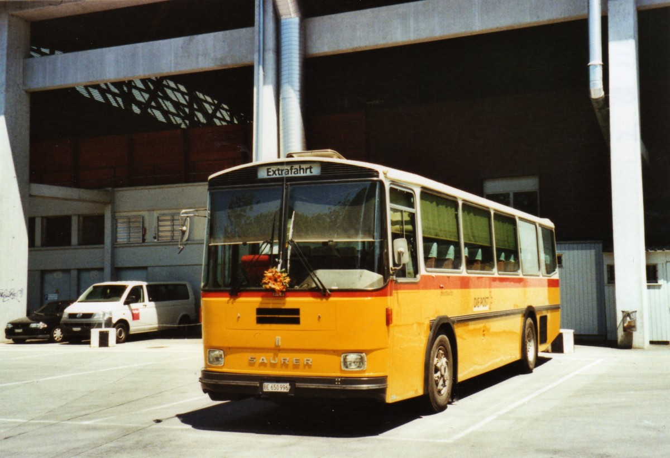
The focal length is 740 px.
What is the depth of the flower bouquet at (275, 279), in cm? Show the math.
Edges: (262, 276), (289, 285)
Actual span ~ 31.4 cm
Apparent span = sqrt((289 - 262)**2 + (285 - 276)**2) = 28 px
Distance = focal length * actual span / apparent span = 740 * 31.4 / 28 = 829.9 cm
